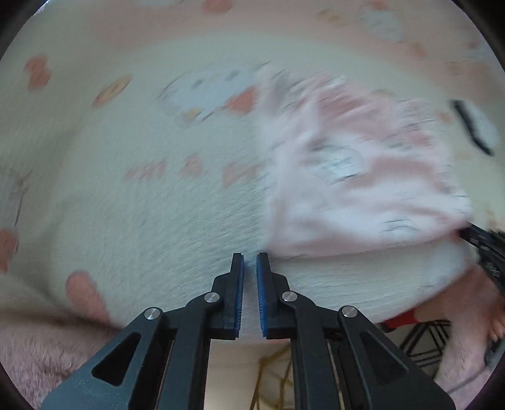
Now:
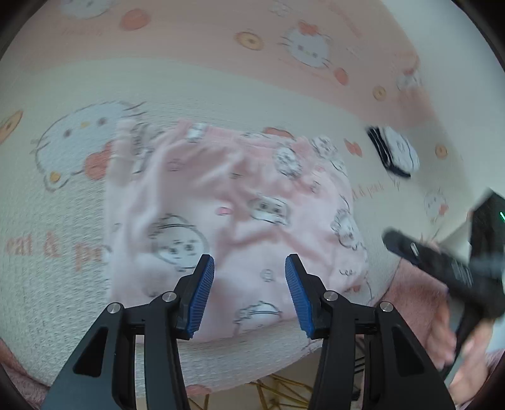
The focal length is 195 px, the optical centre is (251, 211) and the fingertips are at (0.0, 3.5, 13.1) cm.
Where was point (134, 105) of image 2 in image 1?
[261, 62]
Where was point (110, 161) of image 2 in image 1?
[260, 98]
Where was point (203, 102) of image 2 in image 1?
[314, 62]
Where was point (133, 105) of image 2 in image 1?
[260, 62]
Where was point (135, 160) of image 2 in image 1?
[283, 98]
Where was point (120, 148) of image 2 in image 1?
[269, 88]
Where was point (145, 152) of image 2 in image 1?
[294, 92]
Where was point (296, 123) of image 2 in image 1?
[396, 89]
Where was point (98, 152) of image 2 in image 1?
[239, 91]
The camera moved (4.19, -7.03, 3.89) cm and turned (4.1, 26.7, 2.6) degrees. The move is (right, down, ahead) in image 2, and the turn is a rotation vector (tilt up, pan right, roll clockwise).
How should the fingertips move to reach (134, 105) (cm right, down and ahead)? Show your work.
Same point in image 1: (261, 62)
Lens distortion: too large to triangulate
Estimated depth ~ 18.3 cm
Right of the camera ~ -14.6 cm
Down from the camera ~ -13.2 cm
From the fingertips = (right, down, depth) - fingertips = (-14.6, -13.2, 18.3) - (0.0, 3.5, 13.1) = (-14.6, -16.7, 5.2) cm
Between the fingers? no
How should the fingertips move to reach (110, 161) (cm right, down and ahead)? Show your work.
Same point in image 1: (260, 98)
Lens distortion: too large to triangulate
Estimated depth ~ 14.4 cm
Right of the camera ~ -13.3 cm
Down from the camera ~ -4.7 cm
From the fingertips = (right, down, depth) - fingertips = (-13.3, -4.7, 14.4) - (0.0, 3.5, 13.1) = (-13.3, -8.2, 1.3) cm
Between the fingers? no
